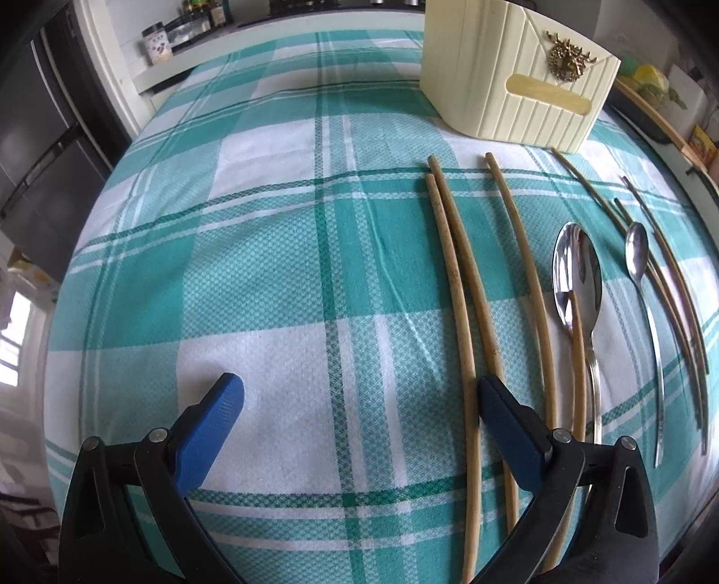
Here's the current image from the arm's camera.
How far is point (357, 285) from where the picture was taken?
Relative to the camera, point (357, 285) sits at a depth of 13.1 cm.
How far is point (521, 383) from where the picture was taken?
Relative to the camera, point (521, 383) sits at a depth of 10.8 cm.
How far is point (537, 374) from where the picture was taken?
Relative to the camera, point (537, 374) sits at a depth of 10.9 cm.
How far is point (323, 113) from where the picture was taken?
Relative to the camera, point (323, 113) sits at a depth of 20.4 cm.
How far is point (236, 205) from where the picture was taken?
Relative to the camera, point (236, 205) sits at a depth of 15.9 cm.
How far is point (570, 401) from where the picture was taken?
Relative to the camera, point (570, 401) sits at a depth of 10.1 cm.
